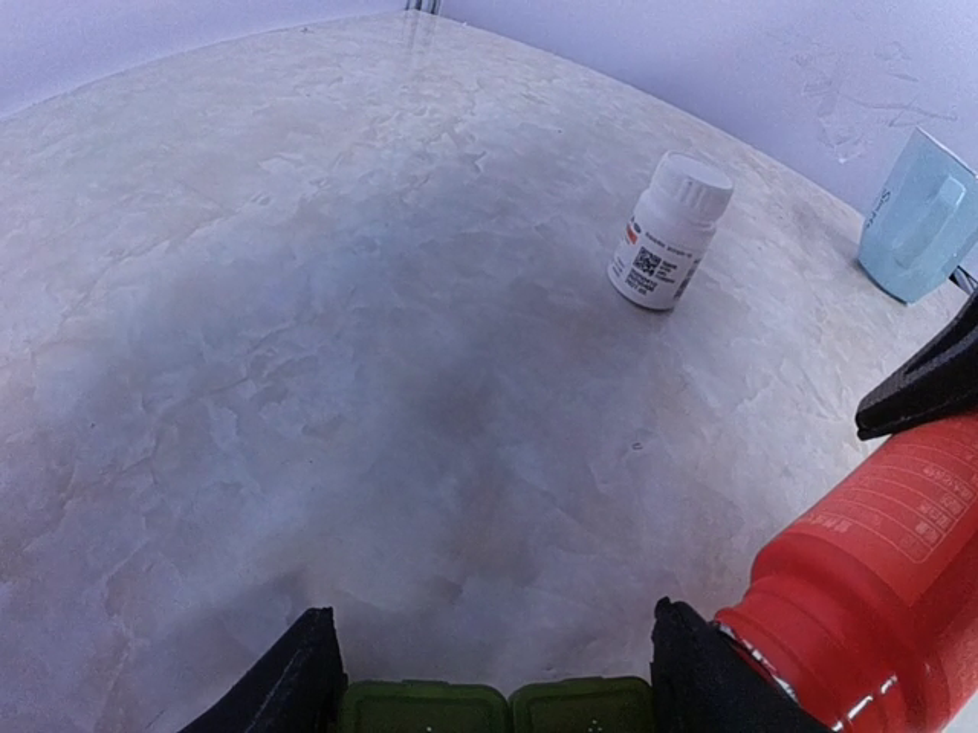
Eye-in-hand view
How far away from the viewer does the containers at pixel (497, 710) sit?
(A) 8cm
(B) 4cm
Answer:
A
